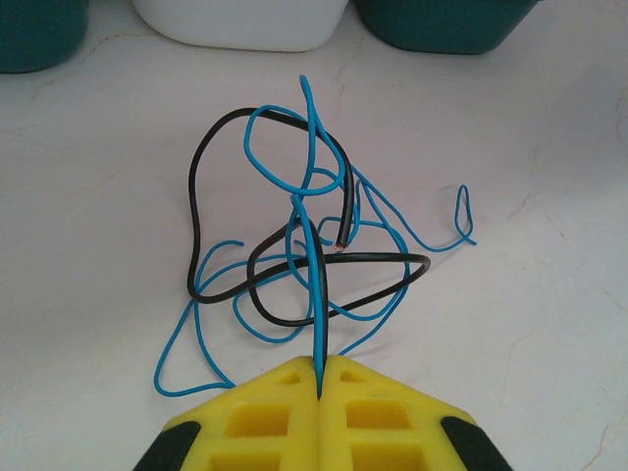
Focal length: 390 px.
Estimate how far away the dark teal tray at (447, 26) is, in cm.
32.4
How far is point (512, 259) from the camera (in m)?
0.248
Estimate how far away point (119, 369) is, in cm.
16.2
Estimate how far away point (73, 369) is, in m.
0.158
